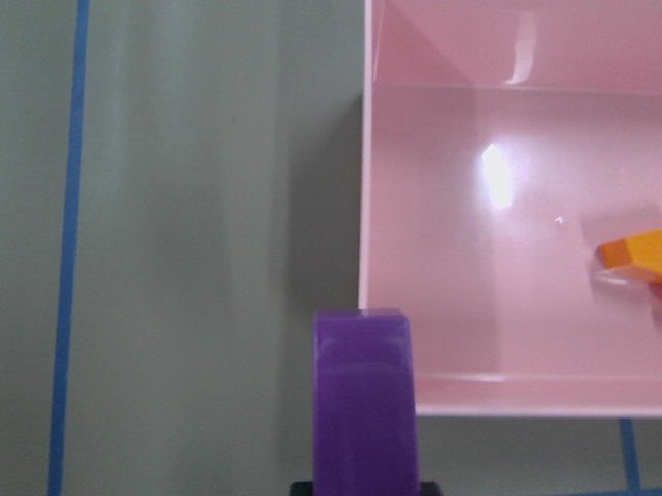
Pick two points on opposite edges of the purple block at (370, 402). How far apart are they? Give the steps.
Physical size: about 2.6 cm
Opposite edges: (314, 402), (413, 402)
Apparent size = 413 - 314 = 99 px
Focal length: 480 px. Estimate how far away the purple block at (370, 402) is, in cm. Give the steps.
Distance from the camera = focal length * physical size / apparent size = 480 * 2.6 / 99 = 12.6 cm
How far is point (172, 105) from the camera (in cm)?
36.4
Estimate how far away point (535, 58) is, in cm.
34.6
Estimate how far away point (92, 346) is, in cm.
33.1
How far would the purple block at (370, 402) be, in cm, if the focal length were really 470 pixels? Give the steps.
Distance from the camera = focal length * physical size / apparent size = 470 * 2.6 / 99 = 12.3 cm
